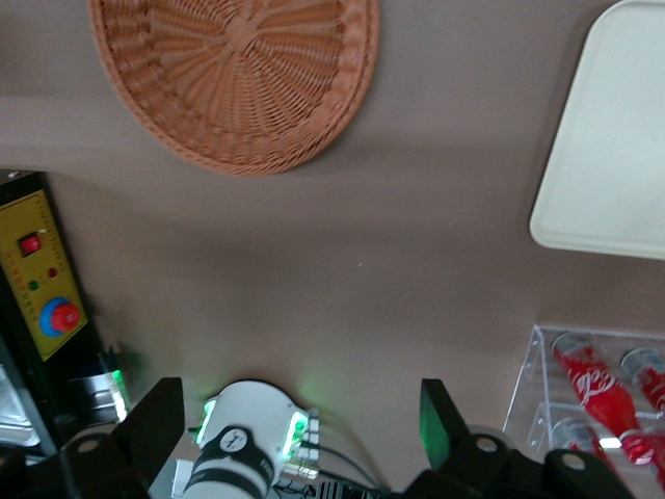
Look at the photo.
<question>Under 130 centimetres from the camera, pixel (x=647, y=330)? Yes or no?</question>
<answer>Yes</answer>
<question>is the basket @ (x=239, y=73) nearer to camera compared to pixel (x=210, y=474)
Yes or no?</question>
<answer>Yes</answer>
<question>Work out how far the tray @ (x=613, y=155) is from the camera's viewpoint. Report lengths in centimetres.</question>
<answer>45.4 centimetres</answer>
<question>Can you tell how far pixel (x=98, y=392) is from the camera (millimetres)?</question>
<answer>656 millimetres</answer>
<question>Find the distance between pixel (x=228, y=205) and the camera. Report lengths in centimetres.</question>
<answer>55.0 centimetres</answer>
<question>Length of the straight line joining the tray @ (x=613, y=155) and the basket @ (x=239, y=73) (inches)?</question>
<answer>17.1 inches</answer>
